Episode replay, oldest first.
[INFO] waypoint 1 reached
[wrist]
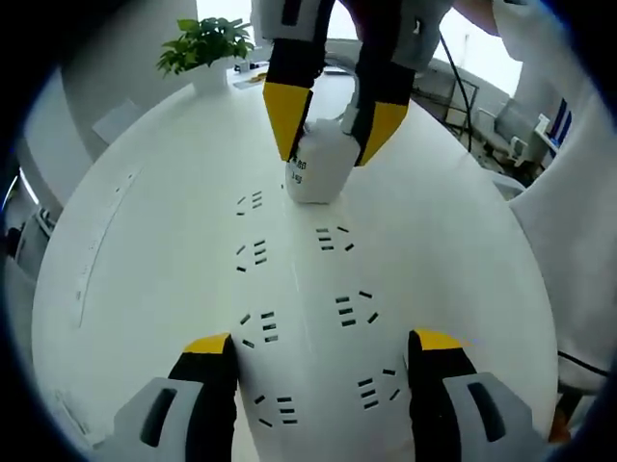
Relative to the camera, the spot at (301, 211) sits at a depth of 143 mm.
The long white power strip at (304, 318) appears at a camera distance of 96 mm.
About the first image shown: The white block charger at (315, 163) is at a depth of 115 mm.
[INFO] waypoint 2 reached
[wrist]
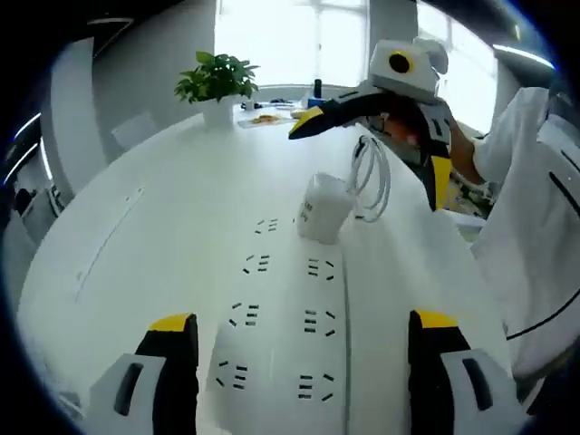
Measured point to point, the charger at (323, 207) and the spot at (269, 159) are 284 mm apart.
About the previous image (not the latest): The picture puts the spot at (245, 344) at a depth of 91 mm.
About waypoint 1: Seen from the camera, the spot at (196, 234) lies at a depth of 166 mm.
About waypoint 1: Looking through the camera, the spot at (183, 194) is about 199 mm away.
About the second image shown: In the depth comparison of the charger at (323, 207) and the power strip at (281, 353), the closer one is the power strip.
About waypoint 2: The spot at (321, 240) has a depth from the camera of 164 mm.
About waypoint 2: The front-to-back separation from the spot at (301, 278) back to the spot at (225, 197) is 136 mm.
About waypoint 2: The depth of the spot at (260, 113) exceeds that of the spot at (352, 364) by 720 mm.
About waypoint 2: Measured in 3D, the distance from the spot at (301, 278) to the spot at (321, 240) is 40 mm.
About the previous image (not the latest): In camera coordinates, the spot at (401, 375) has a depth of 79 mm.
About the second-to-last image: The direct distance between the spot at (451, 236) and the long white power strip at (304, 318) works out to 152 mm.
